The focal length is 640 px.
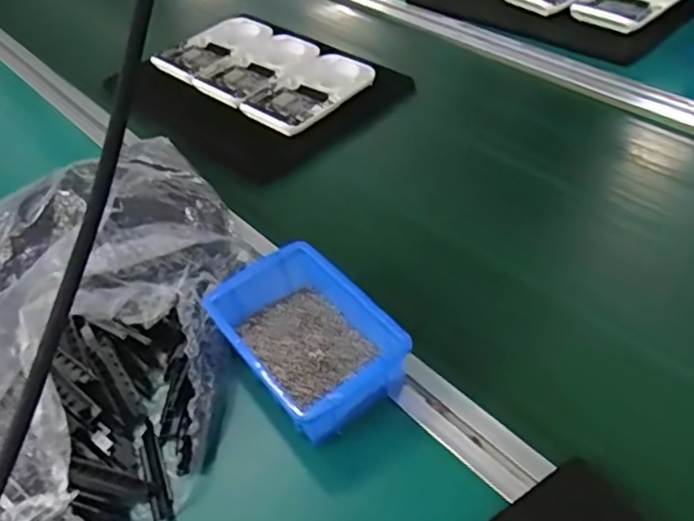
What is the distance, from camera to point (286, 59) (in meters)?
0.83

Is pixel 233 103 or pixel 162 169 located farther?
pixel 233 103

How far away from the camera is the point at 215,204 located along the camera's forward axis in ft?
2.02

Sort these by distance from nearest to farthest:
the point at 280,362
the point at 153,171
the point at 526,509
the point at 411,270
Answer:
the point at 526,509
the point at 280,362
the point at 153,171
the point at 411,270

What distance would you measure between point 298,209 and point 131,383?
26.2 centimetres

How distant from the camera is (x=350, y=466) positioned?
1.488 ft

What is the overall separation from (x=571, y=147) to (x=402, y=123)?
0.756ft

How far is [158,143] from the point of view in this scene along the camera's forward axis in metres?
0.72

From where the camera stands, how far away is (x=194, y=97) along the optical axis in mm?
785

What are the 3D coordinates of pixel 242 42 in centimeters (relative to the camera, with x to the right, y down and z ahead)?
(-14.3, -29.6, 87.1)

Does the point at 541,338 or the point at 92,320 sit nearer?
the point at 92,320

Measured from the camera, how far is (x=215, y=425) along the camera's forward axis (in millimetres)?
472

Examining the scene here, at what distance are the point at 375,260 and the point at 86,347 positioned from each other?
1.074ft

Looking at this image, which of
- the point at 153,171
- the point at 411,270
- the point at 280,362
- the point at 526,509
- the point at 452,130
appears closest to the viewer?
the point at 526,509

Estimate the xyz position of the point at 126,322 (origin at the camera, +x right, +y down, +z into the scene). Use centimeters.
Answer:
(-18.3, 5.1, 53.3)

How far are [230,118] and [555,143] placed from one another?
1.383ft

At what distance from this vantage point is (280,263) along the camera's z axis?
0.52m

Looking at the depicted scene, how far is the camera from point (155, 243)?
51.1 centimetres

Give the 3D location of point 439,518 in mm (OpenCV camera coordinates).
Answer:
(61, 170, 423)

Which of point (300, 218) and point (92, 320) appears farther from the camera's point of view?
point (300, 218)

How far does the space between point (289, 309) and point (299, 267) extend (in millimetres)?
36

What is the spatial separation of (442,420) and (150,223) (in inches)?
11.44

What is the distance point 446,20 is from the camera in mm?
877
